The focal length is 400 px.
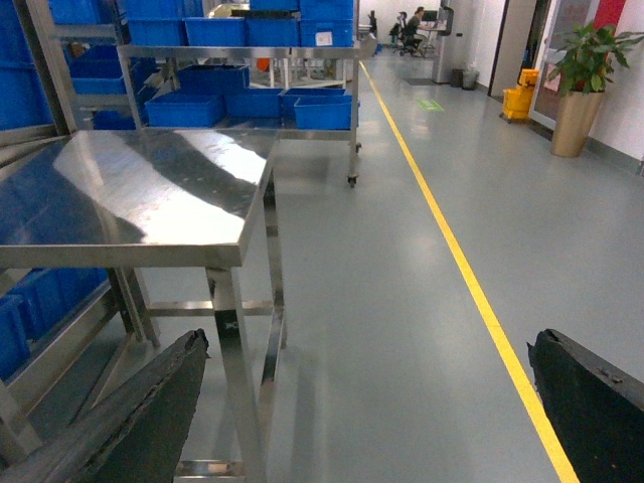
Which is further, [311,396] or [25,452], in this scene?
[311,396]

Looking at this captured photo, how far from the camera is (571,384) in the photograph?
8.5 centimetres

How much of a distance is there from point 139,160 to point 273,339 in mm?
638

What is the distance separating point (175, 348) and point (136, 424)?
2.2cm

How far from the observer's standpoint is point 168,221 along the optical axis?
0.621 m

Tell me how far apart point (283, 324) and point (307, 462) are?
1.538 feet

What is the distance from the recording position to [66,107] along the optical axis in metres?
1.045

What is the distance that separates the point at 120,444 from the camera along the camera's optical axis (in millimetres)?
65

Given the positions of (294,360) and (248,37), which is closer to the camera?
(294,360)

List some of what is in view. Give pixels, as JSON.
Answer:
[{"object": "potted plant", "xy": [583, 91]}]

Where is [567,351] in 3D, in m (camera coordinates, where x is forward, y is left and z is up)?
(0.089, -0.052, -0.022)

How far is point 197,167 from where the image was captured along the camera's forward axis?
0.843m

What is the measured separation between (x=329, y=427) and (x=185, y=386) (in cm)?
122.1

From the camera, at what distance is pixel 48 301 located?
1.133 m

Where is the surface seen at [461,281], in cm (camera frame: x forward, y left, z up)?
(185.9, -60.6, -14.3)

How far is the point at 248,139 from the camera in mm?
1023

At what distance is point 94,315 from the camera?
1263 mm

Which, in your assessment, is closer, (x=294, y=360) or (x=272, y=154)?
(x=272, y=154)
